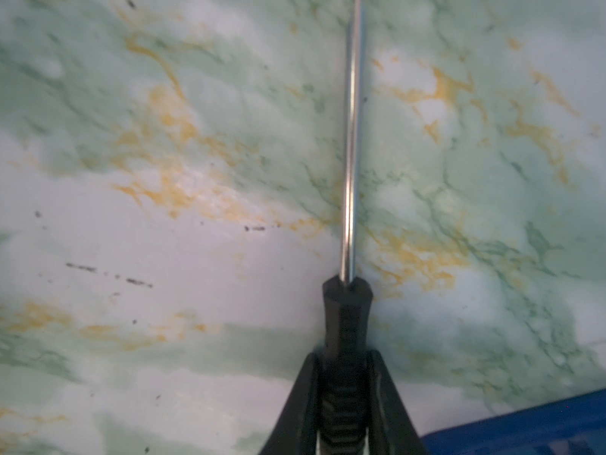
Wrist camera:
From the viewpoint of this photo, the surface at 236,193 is 78 mm away.
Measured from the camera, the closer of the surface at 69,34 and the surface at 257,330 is the surface at 69,34.
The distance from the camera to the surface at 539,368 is 88 mm.
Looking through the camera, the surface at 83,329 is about 100 mm away.
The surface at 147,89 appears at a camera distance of 71 mm.
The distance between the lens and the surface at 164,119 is 73 mm.
